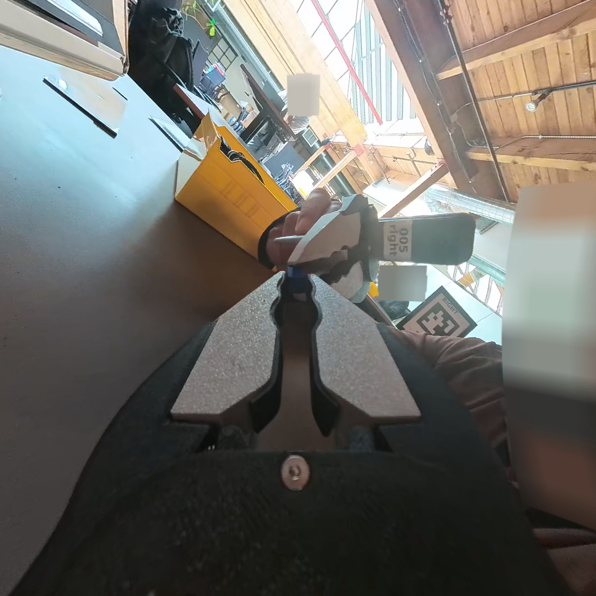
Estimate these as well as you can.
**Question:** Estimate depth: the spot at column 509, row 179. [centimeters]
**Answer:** About 391.8 centimeters.

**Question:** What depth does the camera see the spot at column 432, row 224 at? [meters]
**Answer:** About 0.226 meters.

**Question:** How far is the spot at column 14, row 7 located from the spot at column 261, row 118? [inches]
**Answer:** About 112.0 inches.

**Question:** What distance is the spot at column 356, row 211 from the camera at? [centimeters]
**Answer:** About 20.6 centimeters.

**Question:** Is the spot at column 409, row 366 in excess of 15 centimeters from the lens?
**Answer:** No.

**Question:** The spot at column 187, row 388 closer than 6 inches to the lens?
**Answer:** Yes.

